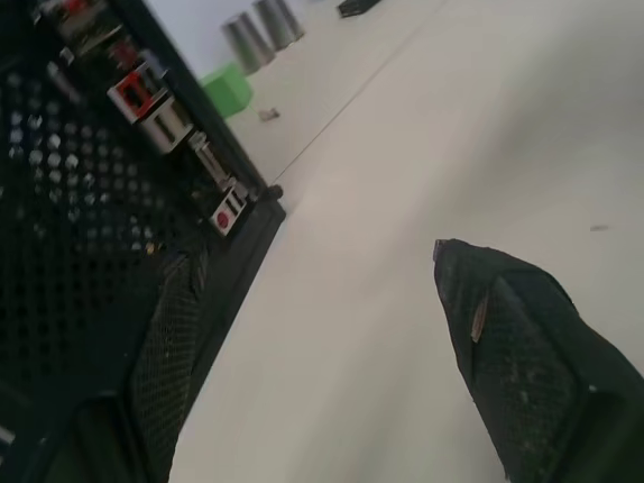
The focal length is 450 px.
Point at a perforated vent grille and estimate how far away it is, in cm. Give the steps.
Location: (162, 373)
Edges: (149, 458), (177, 263)
Span in pixels = sqrt((177 - 149)**2 + (458 - 263)**2) = 197 px
Real span ~ 3.2 cm
Distance from the camera = focal length * real span / span in pixels = 450 * 3.2 / 197 = 7.3 cm
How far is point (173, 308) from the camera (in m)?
0.08
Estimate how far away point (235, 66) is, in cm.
52.8
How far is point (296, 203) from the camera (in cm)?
30.8
